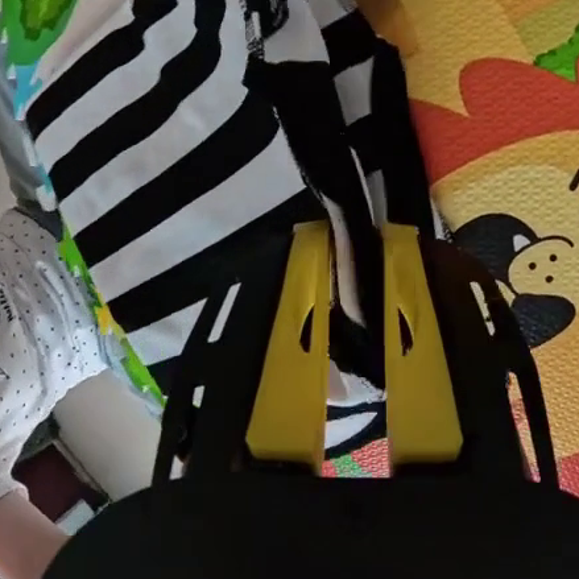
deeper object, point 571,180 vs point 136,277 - point 136,277
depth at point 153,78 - 26 centimeters
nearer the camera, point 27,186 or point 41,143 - point 41,143
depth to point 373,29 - 20 centimeters
